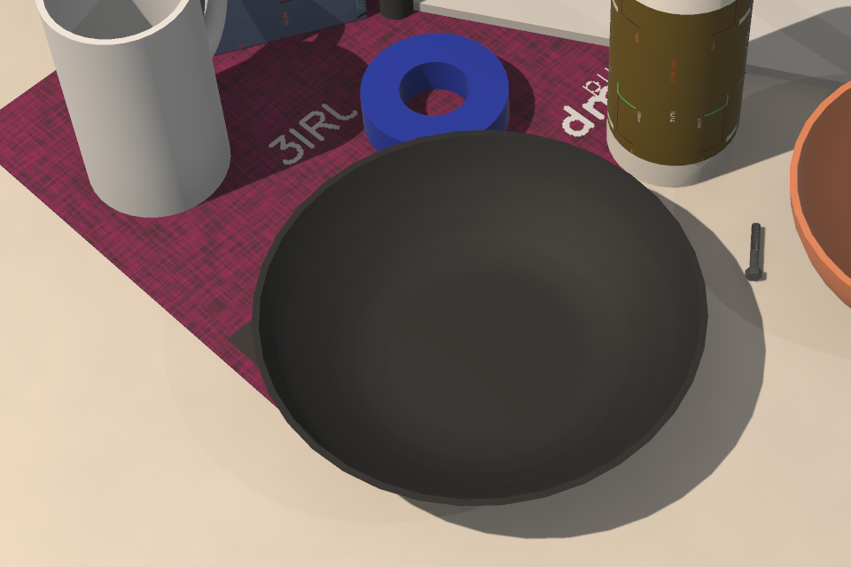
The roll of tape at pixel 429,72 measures 7 centimeters across.
